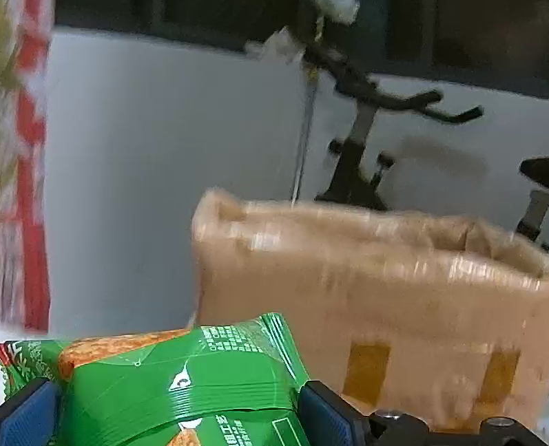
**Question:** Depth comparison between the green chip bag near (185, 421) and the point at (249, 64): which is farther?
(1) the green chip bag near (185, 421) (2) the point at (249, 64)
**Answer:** (2) the point at (249, 64)

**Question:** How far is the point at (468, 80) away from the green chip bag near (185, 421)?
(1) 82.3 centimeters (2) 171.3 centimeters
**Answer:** (2) 171.3 centimeters

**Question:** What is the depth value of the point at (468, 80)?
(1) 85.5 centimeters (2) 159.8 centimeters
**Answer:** (2) 159.8 centimeters

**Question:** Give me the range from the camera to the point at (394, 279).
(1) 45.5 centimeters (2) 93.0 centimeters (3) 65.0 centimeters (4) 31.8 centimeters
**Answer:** (4) 31.8 centimeters

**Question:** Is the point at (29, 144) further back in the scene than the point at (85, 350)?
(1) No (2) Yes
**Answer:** (2) Yes

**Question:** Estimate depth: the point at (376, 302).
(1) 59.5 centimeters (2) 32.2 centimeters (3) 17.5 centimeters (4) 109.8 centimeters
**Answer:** (2) 32.2 centimeters

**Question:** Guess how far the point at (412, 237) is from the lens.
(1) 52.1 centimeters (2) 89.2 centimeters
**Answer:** (1) 52.1 centimeters

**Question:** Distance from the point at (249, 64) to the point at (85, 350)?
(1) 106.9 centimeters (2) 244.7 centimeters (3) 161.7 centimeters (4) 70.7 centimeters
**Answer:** (3) 161.7 centimeters

